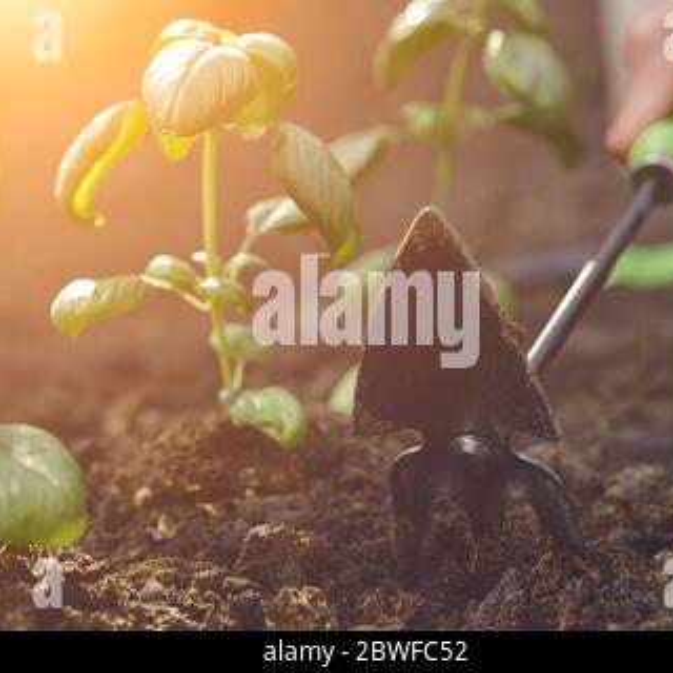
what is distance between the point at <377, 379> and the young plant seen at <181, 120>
123 millimetres
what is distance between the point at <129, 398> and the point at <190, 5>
358 millimetres
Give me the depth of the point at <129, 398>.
1143 millimetres
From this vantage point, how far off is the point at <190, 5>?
1399 millimetres
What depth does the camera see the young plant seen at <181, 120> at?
769 millimetres
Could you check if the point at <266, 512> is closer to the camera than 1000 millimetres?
yes
